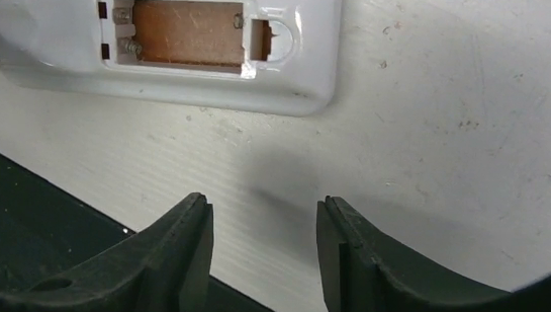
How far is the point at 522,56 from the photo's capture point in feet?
0.44

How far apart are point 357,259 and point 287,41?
0.242ft

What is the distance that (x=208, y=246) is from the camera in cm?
13.6

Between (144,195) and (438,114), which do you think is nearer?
(438,114)

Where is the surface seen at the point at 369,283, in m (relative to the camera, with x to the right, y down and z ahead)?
(0.016, 0.022, 0.076)

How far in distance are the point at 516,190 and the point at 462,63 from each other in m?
0.05

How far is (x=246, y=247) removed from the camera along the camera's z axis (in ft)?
0.60

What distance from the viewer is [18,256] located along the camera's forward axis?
22.3cm

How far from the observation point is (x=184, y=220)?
0.370 feet

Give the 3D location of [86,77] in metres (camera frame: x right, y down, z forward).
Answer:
(-0.068, -0.028, 0.157)

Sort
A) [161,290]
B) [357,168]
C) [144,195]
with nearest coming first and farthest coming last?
[161,290]
[357,168]
[144,195]

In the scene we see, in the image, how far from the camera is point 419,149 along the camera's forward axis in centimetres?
15.1

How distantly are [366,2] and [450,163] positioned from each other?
61 millimetres

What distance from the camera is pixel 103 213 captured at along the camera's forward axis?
19.9cm

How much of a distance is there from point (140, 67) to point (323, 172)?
75 mm

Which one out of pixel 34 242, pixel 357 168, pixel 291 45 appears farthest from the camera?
pixel 34 242

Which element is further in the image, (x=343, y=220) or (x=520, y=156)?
(x=520, y=156)

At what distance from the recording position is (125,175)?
18.9cm

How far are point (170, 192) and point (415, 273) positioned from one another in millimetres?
126

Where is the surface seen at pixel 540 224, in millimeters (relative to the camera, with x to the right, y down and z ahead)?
(89, 23, 147)

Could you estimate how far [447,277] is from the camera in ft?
0.27

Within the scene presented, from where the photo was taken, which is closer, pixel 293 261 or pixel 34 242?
pixel 293 261

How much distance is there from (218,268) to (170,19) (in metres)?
0.10
